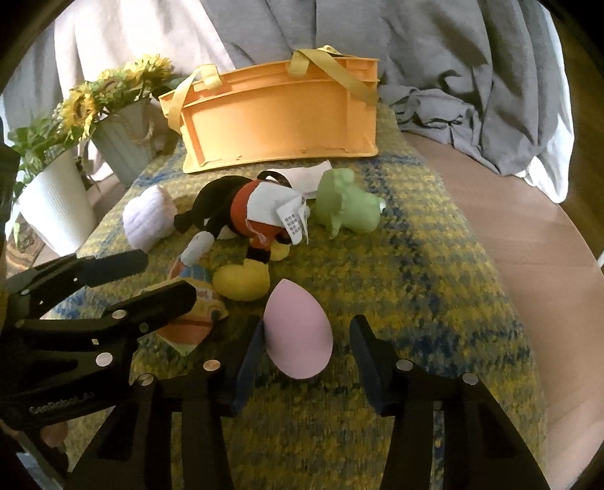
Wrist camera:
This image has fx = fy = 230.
When you look at this photo, can you tell me which of the two, the point at 345,450 or the yellow-and-blue mat near 415,287, is positioned farther away from the camera that took it?
Answer:
The yellow-and-blue mat near 415,287
In this image, which is closer: the pink sponge near 298,332 or the point at 456,178?
Answer:
The pink sponge near 298,332
What's the distance from my viewpoint to the point at 199,216?
Answer:
174 mm
Judging from the image, how far is the pink sponge near 298,332 from the point at 353,148?
Answer:
254 mm
